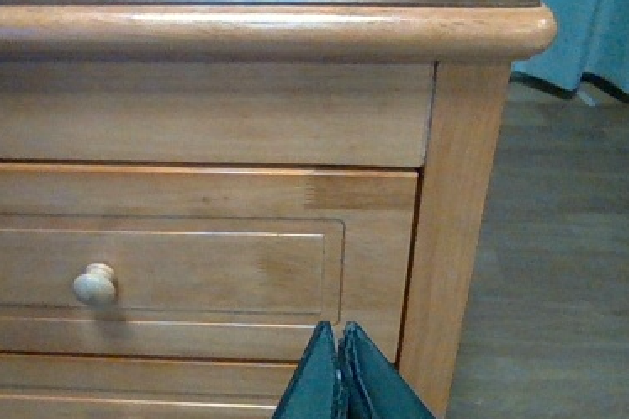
Query: Across, is the round pale knob located at (x=95, y=288) bigger than 5.1 cm? (yes/no)
Result: No.
Query: What's the depth to the round pale knob located at (x=95, y=288)?
Result: 39.0 cm.
Query: From where this photo was taken, how far away is the top drawer located at (x=259, y=113)?
Result: 35.0 cm.
